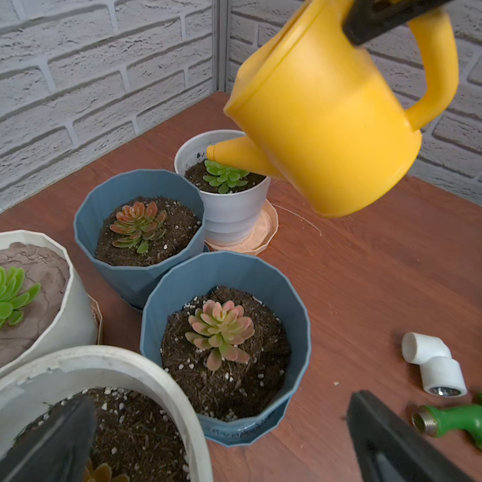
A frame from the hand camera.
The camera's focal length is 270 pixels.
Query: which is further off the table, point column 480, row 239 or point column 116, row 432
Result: point column 116, row 432
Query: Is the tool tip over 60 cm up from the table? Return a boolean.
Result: false
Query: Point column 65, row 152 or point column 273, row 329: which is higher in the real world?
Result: point column 273, row 329
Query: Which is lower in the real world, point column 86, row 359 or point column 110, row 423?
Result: point column 110, row 423
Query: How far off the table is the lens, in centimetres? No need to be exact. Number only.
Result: 33
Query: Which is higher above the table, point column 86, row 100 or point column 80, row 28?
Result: point column 80, row 28
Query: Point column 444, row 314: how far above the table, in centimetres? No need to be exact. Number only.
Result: 0
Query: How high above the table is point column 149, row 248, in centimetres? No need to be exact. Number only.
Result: 9
